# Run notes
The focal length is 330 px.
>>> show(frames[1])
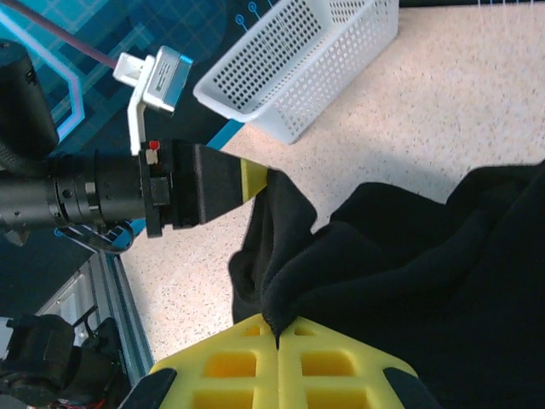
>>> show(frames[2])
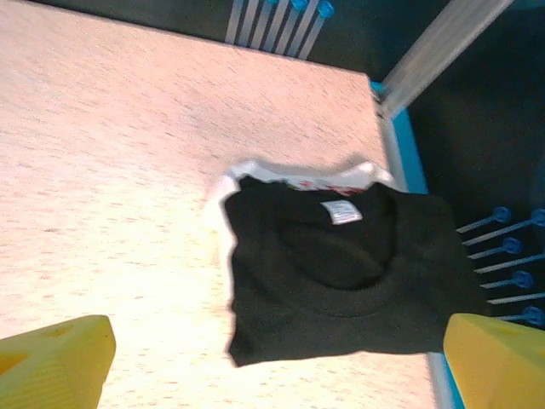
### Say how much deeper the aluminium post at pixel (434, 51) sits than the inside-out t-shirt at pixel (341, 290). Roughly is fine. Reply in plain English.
Subtracting the depth of the inside-out t-shirt at pixel (341, 290) from that of the aluminium post at pixel (434, 51) gives 19 cm.

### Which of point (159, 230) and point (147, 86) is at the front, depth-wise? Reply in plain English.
Between point (159, 230) and point (147, 86), the one closer to the camera is point (159, 230).

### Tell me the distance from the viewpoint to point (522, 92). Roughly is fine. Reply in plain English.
Relative to the camera, point (522, 92) sits at a depth of 36 cm.

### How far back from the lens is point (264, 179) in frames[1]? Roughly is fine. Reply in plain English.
The z-distance from the camera to point (264, 179) in frames[1] is 27 cm.

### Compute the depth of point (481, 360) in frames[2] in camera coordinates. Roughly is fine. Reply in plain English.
Along the camera's viewing axis, point (481, 360) in frames[2] is 8 cm out.

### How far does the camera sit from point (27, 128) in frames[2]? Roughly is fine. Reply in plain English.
Point (27, 128) in frames[2] has a depth from the camera of 34 cm.

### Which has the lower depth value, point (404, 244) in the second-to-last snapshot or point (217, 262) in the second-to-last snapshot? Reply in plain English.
Of point (404, 244) in the second-to-last snapshot and point (217, 262) in the second-to-last snapshot, the shallower in depth is point (404, 244) in the second-to-last snapshot.

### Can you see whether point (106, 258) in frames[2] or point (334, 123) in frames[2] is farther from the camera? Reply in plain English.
Of point (106, 258) in frames[2] and point (334, 123) in frames[2], the one farther from the camera is point (334, 123) in frames[2].

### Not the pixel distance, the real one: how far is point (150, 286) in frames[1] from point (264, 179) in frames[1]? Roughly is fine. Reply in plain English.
The distance separating point (150, 286) in frames[1] and point (264, 179) in frames[1] is roughly 37 cm.

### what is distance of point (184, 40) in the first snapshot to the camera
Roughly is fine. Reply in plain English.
The camera's distance to point (184, 40) in the first snapshot comes out to 63 cm.

